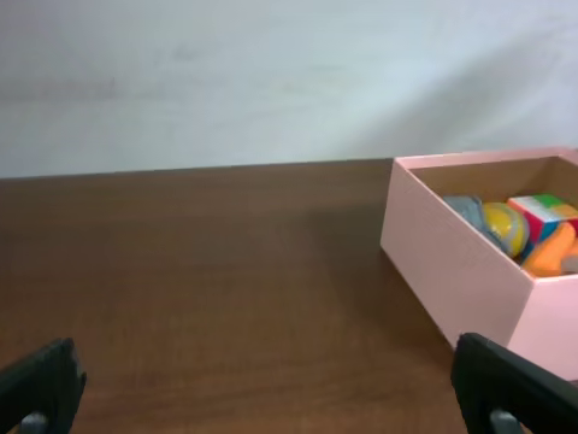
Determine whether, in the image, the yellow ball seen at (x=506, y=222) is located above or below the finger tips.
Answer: above
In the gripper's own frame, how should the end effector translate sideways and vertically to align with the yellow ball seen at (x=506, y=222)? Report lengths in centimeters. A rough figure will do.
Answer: right 22 centimeters, then down 9 centimeters
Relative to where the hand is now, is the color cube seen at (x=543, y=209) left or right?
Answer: right
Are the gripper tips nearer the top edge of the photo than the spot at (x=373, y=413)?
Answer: yes
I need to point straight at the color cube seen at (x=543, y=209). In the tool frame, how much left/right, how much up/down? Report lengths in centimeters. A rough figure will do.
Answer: right 27 centimeters, then down 9 centimeters
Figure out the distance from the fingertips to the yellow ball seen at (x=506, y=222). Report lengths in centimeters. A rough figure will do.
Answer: 35 centimeters
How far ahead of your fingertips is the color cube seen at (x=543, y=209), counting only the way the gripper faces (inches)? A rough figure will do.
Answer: 11 inches
